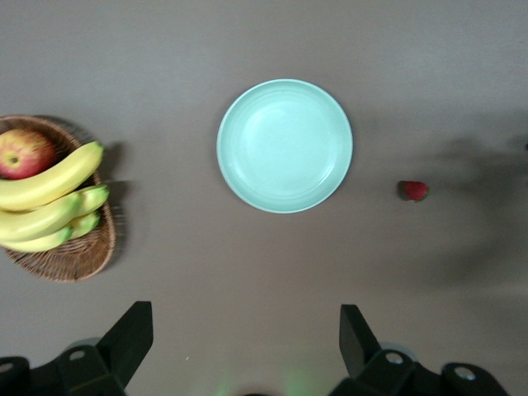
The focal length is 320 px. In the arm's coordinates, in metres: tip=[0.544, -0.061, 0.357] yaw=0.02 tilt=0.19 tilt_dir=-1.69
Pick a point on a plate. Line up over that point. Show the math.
Plate: pixel (285, 140)
Spot straight below the gripper: (265, 179)
Gap right in the image ≈ 0.030 m
Gap up in the image ≈ 0.060 m
Image right, in the arm's axes = (cos(yaw), sin(yaw)) = (cos(0.02), sin(0.02)) = (1.000, 0.020)
Image up, in the arm's axes = (-sin(yaw), cos(yaw)) = (-0.020, 1.000)
Move = gap right × image right + gap up × image up = 0.030 × (1.000, 0.020) + 0.060 × (-0.020, 1.000) = (0.029, 0.061) m
New position = tip + move = (0.544, -0.061) + (0.029, 0.061) = (0.573, 0.000) m
Length of the move = √(0.029² + 0.061²) = 0.068 m
Already lined up (within 0.02 m)? 0.068 ≥ 0.02, so no
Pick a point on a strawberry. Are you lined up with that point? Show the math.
Strawberry: pixel (411, 190)
Spot straight below the gripper: (265, 179)
Gap right in the image ≈ 0.223 m
Gap up in the image ≈ -0.015 m
Image right, in the arm's axes = (cos(yaw), sin(yaw)) = (cos(0.02), sin(0.02)) = (1.000, 0.020)
Image up, in the arm's axes = (-sin(yaw), cos(yaw)) = (-0.020, 1.000)
Move = gap right × image right + gap up × image up = 0.223 × (1.000, 0.020) + (-0.015) × (-0.020, 1.000) = (0.223, -0.011) m
New position = tip + move = (0.544, -0.061) + (0.223, -0.011) = (0.767, -0.072) m
Length of the move = √(0.223² + (-0.011)²) = 0.223 m
Lined up (within 0.02 m)? 0.223 ≥ 0.02, so no
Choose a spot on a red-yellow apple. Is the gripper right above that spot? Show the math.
Red-yellow apple: pixel (26, 150)
Spot straight below the gripper: (265, 179)
Gap right in the image ≈ -0.328 m
Gap up in the image ≈ 0.059 m
Image right, in the arm's axes = (cos(yaw), sin(yaw)) = (cos(0.02), sin(0.02)) = (1.000, 0.020)
Image up, in the arm's axes = (-sin(yaw), cos(yaw)) = (-0.020, 1.000)
Move = gap right × image right + gap up × image up = -0.328 × (1.000, 0.020) + 0.059 × (-0.020, 1.000) = (-0.329, 0.052) m
New position = tip + move = (0.544, -0.061) + (-0.329, 0.052) = (0.215, -0.009) m
Length of the move = √((-0.329)² + 0.052²) = 0.333 m
Lined up (within 0.02 m)? 0.333 ≥ 0.02, so no
